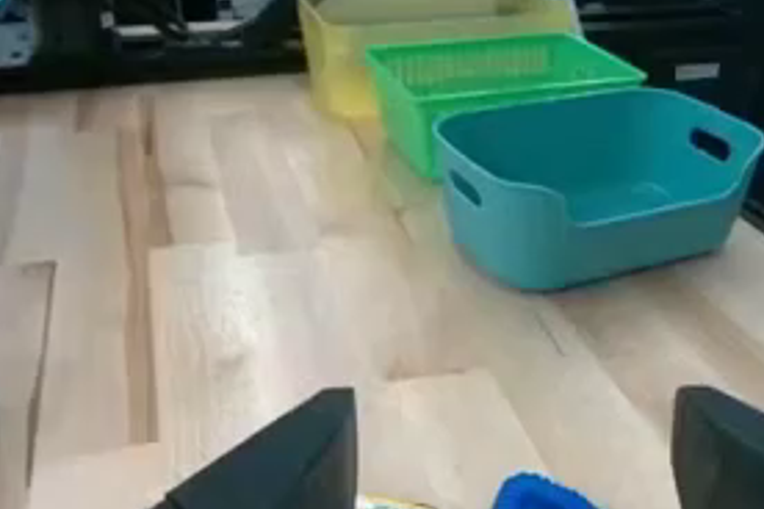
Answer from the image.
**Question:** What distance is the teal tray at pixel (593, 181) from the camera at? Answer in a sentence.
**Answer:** It's about 50.4 cm away.

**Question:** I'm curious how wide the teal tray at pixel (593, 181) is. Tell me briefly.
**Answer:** Close to 15.0 cm.

